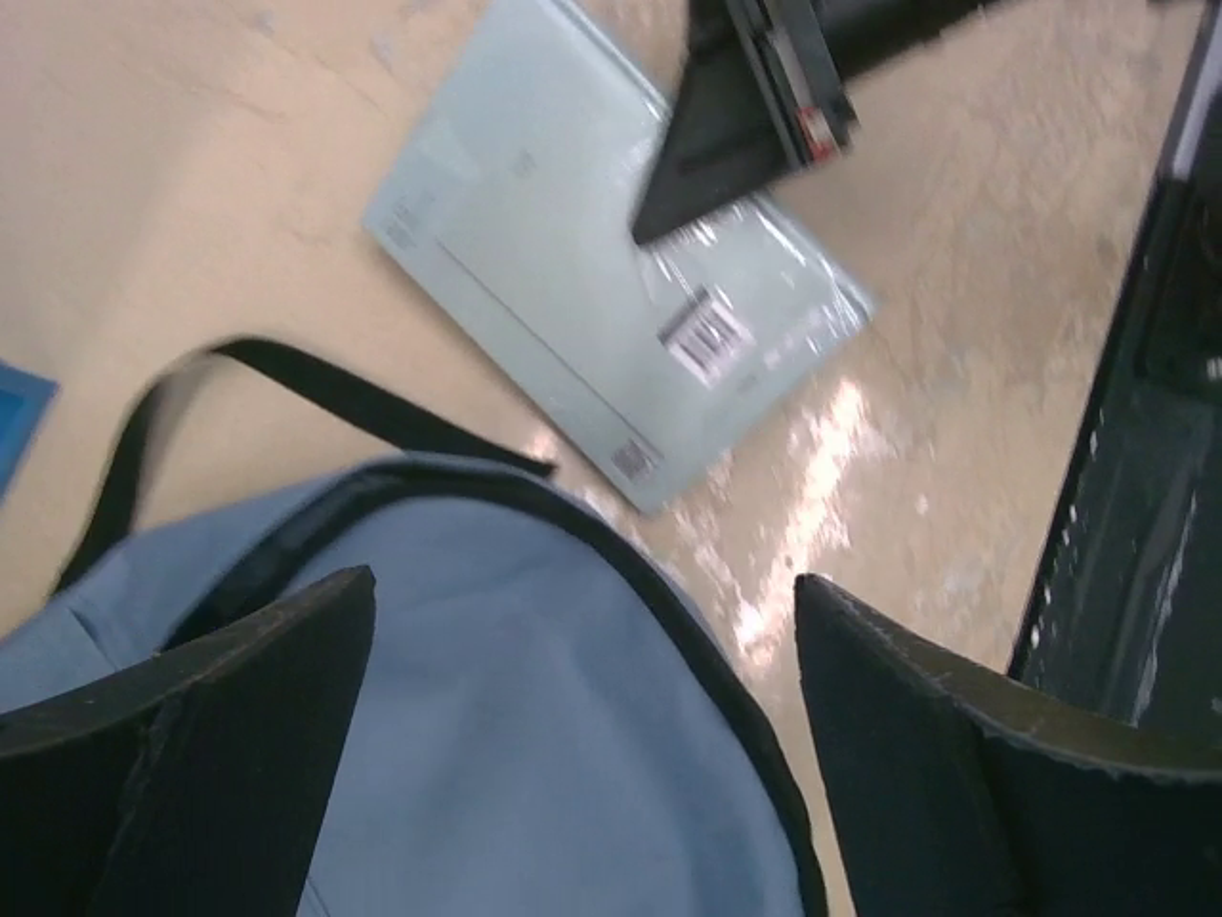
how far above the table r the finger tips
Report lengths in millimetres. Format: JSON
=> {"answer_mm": 245}
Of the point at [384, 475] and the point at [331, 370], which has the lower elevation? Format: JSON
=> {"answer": "point at [331, 370]"}
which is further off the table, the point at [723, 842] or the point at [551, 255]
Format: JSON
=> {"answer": "point at [723, 842]"}
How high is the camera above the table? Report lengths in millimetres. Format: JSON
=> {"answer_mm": 395}
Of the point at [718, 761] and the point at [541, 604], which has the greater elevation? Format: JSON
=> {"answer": "point at [718, 761]"}
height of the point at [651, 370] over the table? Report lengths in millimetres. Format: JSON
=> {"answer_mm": 49}
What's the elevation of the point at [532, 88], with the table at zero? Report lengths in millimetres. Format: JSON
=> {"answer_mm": 90}
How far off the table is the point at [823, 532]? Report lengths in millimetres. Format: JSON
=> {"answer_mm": 0}
